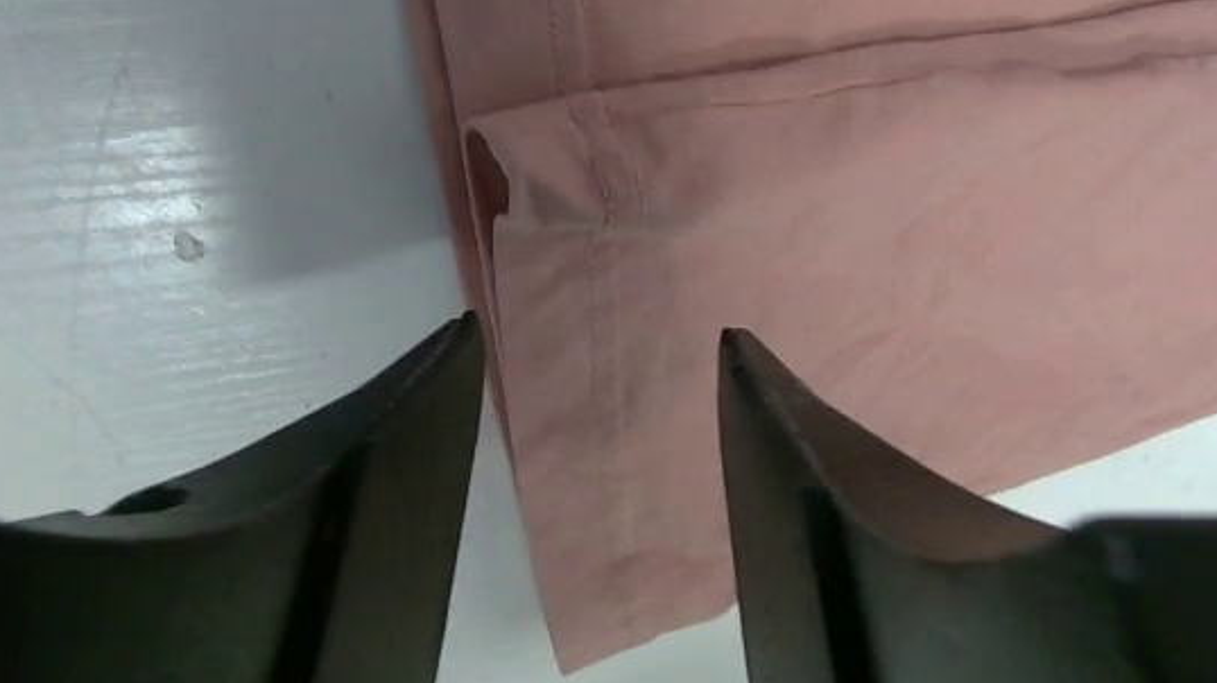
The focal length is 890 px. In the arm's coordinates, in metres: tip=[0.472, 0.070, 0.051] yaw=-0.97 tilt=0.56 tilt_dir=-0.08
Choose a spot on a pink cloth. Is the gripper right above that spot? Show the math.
Pink cloth: at (1037, 245)
Where the gripper would land: (542, 254)
Error right in the image ≈ 0.136 m
Error up in the image ≈ -0.023 m
Image right, in the arm's axes = (cos(yaw), sin(yaw)) = (cos(-0.97), sin(-0.97)) = (0.565, -0.825)
Image up, in the arm's axes = (-sin(yaw), cos(yaw)) = (0.825, 0.565)
Move = error right * image right + error up * image up = 0.136 * (0.565, -0.825) + (-0.023) * (0.825, 0.565) = (0.058, -0.125) m
Goal = tip + move = (0.472, 0.070) + (0.058, -0.125) = (0.530, -0.055) m
Distance to move = sqrt(0.058^2 + (-0.125)^2) = 0.138 m
Lined up (within 0.02 m)? 0.138 >= 0.02, so no
